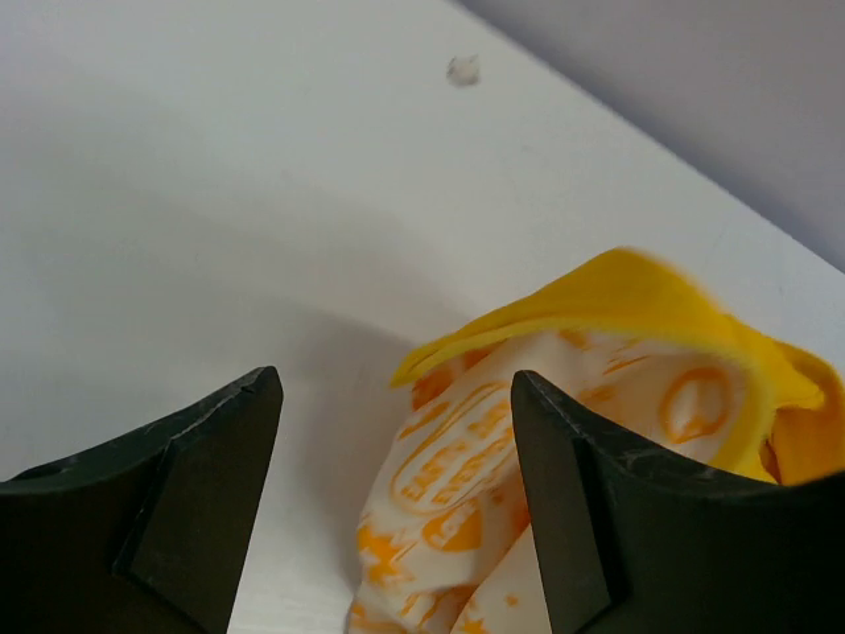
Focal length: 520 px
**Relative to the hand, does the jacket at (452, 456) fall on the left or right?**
Right

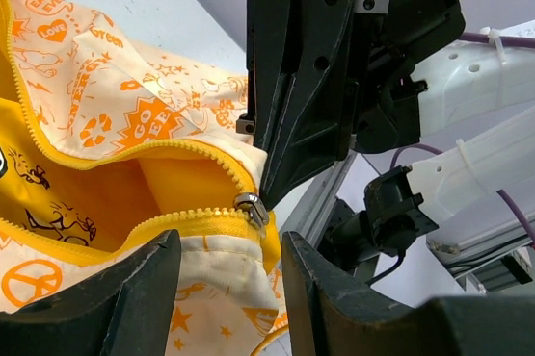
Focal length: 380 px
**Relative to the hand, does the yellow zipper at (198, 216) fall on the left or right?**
Left

